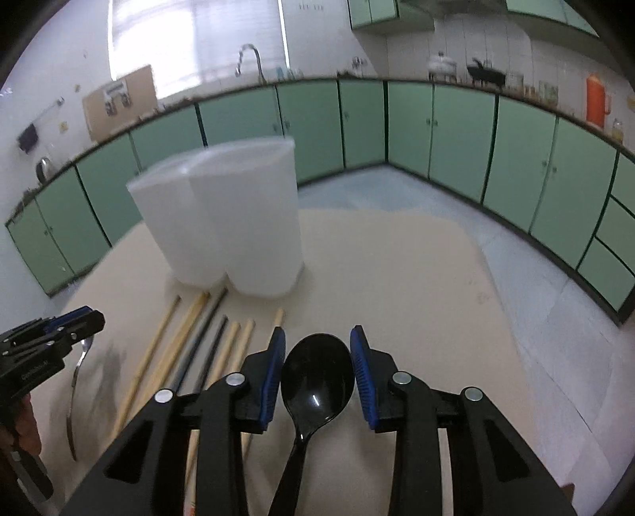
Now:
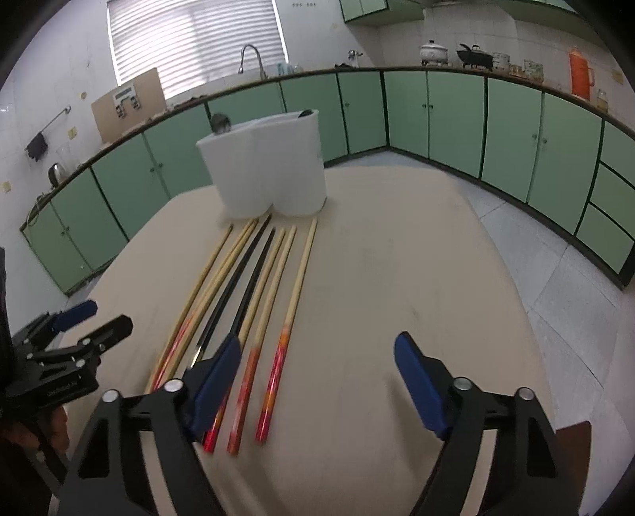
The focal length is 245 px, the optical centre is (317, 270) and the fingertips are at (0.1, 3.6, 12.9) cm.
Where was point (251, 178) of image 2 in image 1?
[197, 241]
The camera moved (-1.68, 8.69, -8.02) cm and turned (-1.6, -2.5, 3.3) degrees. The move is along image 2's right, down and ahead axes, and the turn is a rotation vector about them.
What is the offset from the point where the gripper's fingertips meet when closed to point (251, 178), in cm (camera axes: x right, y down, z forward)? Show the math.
Same point in image 1: (197, 241)
Lens distortion: too large to triangulate
Depth by eye ≈ 27.9 cm
Right of the camera ≈ -8.1 cm
Down from the camera ≈ -11.3 cm
Offset = (right, down, depth) − fingertips = (-8.1, -11.3, 27.9) − (0.1, 3.6, 12.9) = (-8.2, -14.9, 15.0) cm
Between the fingers? no
